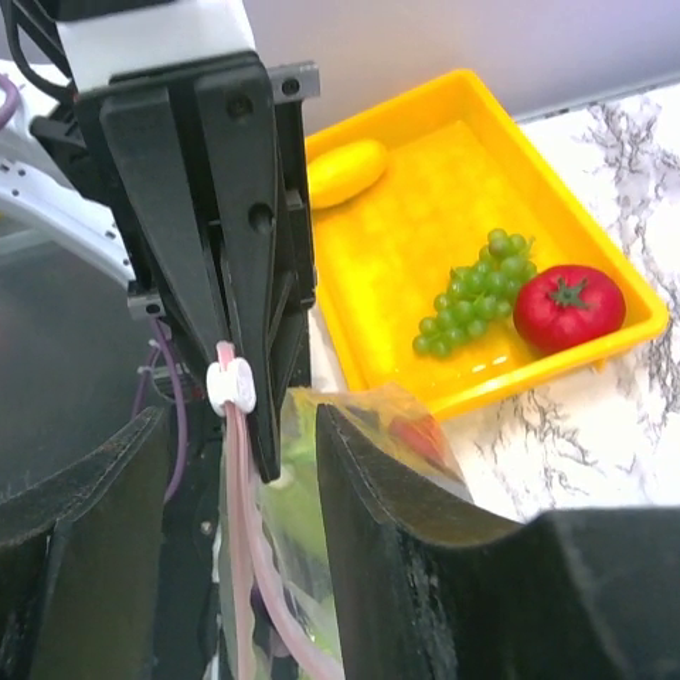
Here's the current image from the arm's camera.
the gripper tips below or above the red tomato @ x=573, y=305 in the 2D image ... Below.
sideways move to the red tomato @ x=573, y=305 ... 25.3 centimeters right.
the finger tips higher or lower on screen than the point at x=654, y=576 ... Higher.
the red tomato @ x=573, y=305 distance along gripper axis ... 22.1 centimeters.
